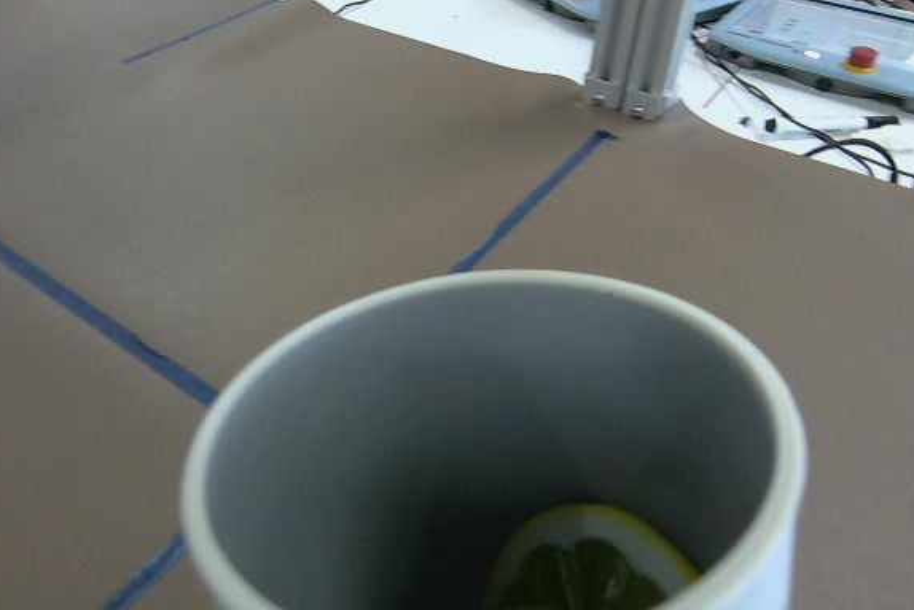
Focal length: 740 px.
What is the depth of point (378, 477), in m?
0.136
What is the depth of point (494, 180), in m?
0.510
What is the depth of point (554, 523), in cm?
13.9
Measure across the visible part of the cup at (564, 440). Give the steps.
Real size ≈ 8.3 cm
Edges: (195, 440), (804, 440)
Size in the image = 804 - 195 = 609 px
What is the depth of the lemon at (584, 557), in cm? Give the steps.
Real size ≈ 3.4 cm
Edges: (499, 557), (683, 557)
Size in the image = 683 - 499 = 184 px
Depth = focal length × real size / size in the image = 740 × 3.4 / 184 = 13.7 cm
